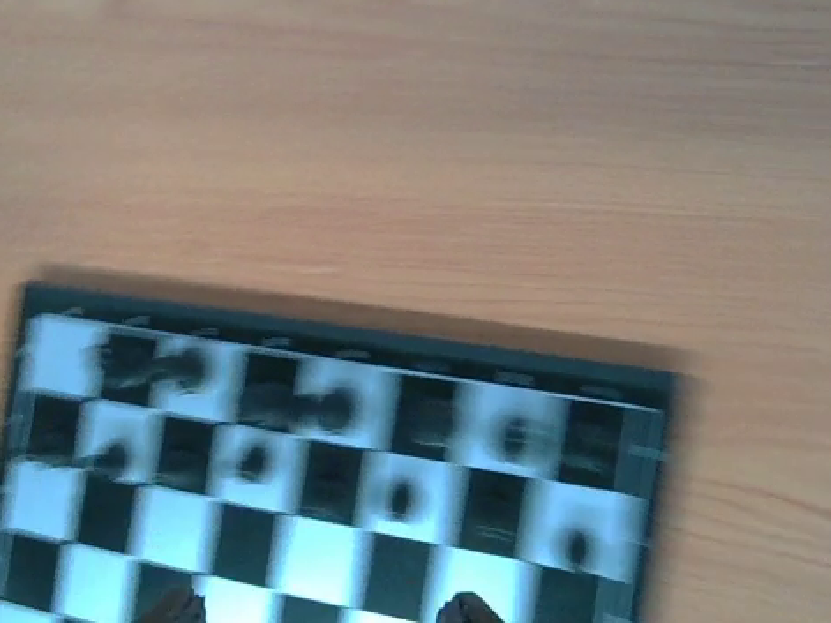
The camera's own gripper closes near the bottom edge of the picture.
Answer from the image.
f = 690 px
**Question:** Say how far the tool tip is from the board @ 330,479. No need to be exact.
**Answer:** 7 in.

